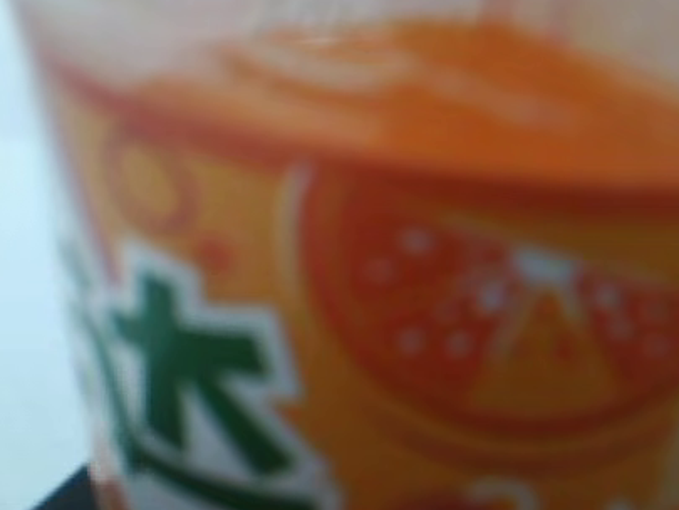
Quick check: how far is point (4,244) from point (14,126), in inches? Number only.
3.6
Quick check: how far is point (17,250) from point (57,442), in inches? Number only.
3.6
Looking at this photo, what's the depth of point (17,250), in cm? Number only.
29.9
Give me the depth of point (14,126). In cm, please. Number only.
37.0
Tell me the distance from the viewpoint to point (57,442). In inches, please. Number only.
9.2
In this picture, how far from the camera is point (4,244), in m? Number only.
0.301
